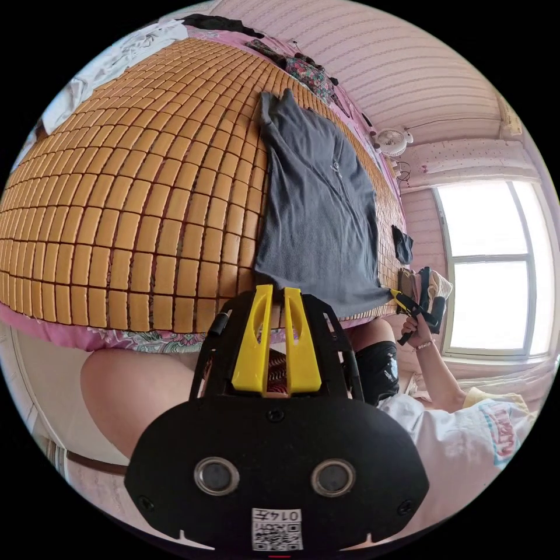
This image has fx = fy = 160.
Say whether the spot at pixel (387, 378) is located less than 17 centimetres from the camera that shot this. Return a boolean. false
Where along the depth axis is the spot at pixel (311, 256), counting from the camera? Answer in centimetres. 26.3 centimetres
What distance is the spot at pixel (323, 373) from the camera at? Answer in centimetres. 6.5 centimetres
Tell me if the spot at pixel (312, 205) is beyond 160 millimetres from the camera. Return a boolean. true
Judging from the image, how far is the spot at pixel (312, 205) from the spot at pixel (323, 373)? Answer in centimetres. 27.4 centimetres
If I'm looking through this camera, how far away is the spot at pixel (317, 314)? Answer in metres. 0.096 metres
